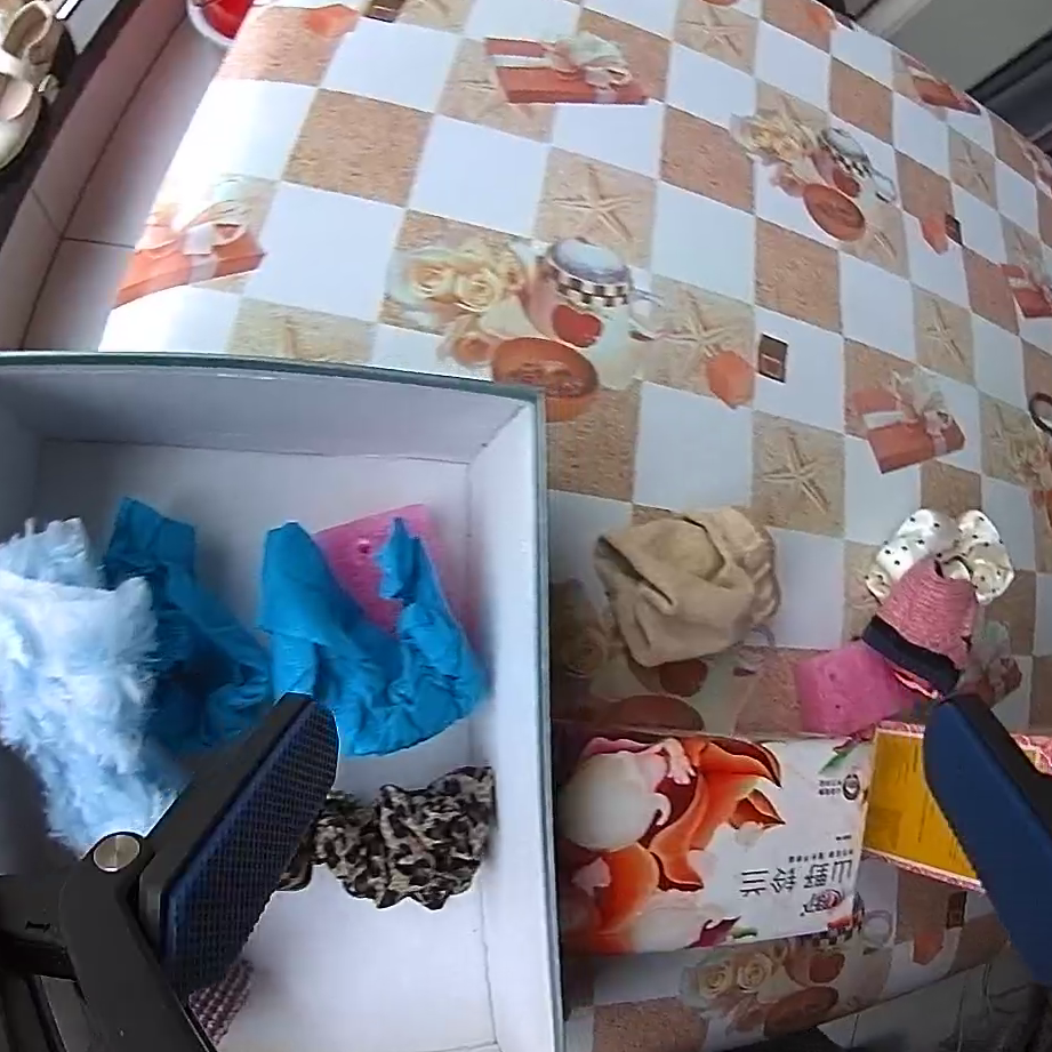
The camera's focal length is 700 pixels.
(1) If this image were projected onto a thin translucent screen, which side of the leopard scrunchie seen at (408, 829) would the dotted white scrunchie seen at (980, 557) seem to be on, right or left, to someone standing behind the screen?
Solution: left
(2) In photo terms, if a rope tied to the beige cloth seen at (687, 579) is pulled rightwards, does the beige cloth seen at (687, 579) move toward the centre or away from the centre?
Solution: away from the centre
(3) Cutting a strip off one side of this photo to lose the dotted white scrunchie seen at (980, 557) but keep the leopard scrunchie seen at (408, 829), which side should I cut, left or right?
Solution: right
